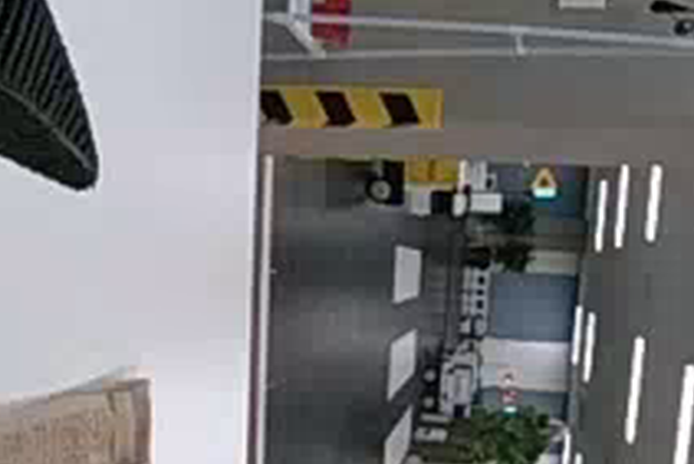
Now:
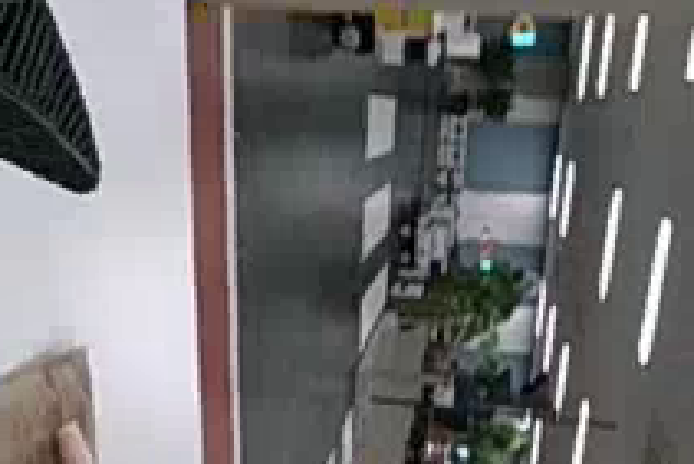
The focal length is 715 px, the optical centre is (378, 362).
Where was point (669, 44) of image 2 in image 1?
[683, 196]
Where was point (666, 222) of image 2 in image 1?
[690, 365]
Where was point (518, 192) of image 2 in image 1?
[539, 341]
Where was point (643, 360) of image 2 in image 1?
out of view
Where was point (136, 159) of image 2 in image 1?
[206, 211]
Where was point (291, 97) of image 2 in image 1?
[324, 241]
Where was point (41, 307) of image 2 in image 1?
[108, 329]
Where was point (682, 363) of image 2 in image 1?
out of view
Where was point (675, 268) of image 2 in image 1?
out of view
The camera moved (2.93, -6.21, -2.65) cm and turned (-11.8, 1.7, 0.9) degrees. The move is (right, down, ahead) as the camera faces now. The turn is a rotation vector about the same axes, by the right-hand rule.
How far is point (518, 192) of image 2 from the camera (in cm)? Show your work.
Same point in image 1: (539, 341)
Lens distortion: small
Corrected for the turn = (539, 341) rotated by (11.8, -1.7, -0.9) degrees = (519, 189)
Shift in y = 189 - 192 = -3 px, too small to triangulate
Depth ≈ 1106.9 cm
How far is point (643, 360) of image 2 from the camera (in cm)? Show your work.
Same point in image 1: out of view, so can't triangulate
Depth ≈ 659.3 cm
